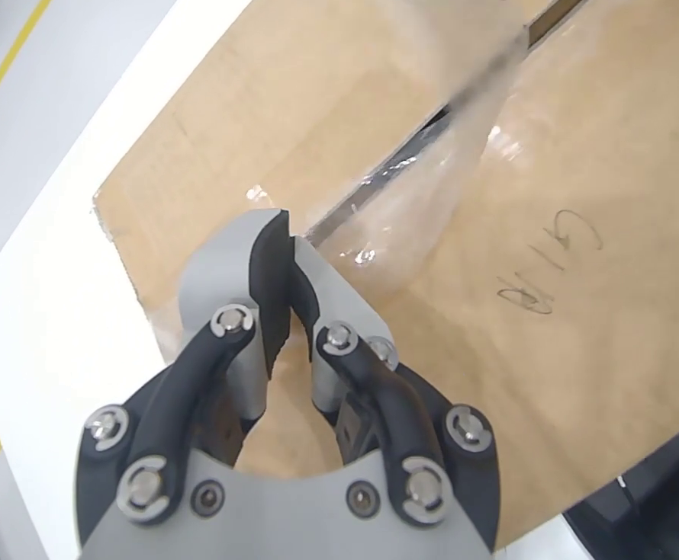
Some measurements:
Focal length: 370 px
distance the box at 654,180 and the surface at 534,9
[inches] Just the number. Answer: 2.8
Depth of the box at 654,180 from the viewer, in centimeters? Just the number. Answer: 11.9
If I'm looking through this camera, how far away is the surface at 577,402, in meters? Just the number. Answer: 0.126
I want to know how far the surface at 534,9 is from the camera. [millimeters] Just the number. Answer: 126
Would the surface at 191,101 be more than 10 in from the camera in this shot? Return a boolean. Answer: false
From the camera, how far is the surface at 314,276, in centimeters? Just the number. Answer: 11.0
